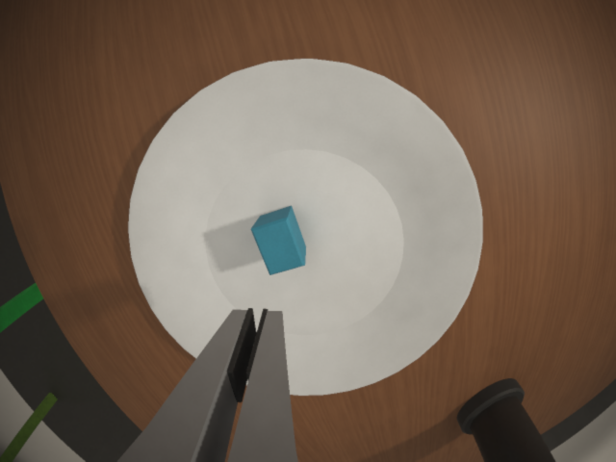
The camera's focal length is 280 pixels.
What's the depth to the point at 277,123 in mm? Format: JSON Answer: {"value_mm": 147}
How far does the camera sit from the block @ 279,241 in mm? Format: JSON Answer: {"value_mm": 143}
Say how far the block @ 279,241 is from the plate @ 346,201. I need it in mm. Format: JSON Answer: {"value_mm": 51}
Give the 3D distance separating the point at 491,277 and the point at 194,155. I need it in mm. Format: JSON Answer: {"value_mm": 234}
Tell me the distance from the viewpoint to the point at 13,158. I need it in mm. Format: JSON Answer: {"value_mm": 158}
How far into the scene is the point at 194,155, counting from the camera in mm? Format: JSON Answer: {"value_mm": 149}
depth from camera for the plate @ 346,201
I need it in mm. Format: JSON Answer: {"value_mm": 167}
Roughly how far is the point at 330,337 from the point at 401,216 in the actual scene in mm? Format: JSON Answer: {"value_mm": 103}
